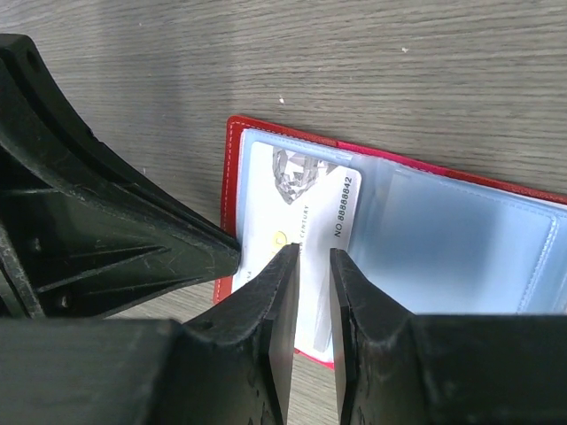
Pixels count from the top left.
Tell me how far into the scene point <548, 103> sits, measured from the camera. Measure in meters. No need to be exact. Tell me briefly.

0.11 m.

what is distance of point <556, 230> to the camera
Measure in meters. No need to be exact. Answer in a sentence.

Point <556, 230> sits about 0.11 m away.

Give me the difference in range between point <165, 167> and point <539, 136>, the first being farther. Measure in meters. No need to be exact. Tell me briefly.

by 0.10 m

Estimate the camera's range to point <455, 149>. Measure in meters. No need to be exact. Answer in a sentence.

The depth is 0.13 m.

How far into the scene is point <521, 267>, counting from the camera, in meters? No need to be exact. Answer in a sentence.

The depth is 0.12 m.

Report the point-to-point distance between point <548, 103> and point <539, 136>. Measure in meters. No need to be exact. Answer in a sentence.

That's roughly 0.01 m.

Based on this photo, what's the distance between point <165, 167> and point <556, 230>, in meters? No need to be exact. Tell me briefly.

About 0.19 m, straight-line.

